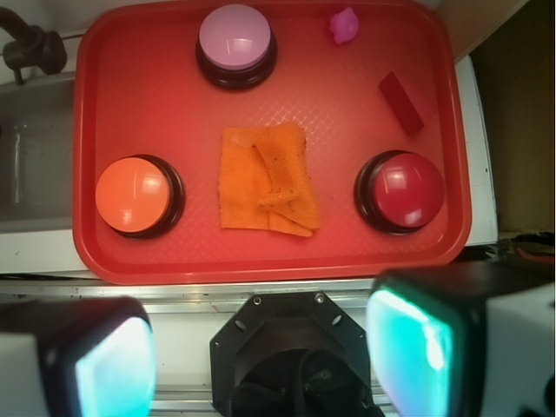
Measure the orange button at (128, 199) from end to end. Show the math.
True size ≈ 6.9 cm
Edge pixels: (108, 224), (155, 166)
Apparent size = sqrt((155 - 108)^2 + (224 - 166)^2) = 75 px
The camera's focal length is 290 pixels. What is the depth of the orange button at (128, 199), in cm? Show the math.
Distance from the camera = focal length * true size / apparent size = 290 * 6.9 / 75 = 26.7 cm
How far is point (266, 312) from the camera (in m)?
0.27
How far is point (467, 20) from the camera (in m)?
0.25
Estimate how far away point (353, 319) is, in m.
0.28
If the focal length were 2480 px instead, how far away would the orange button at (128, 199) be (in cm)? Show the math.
Distance from the camera = focal length * true size / apparent size = 2480 * 6.9 / 75 = 228.2 cm
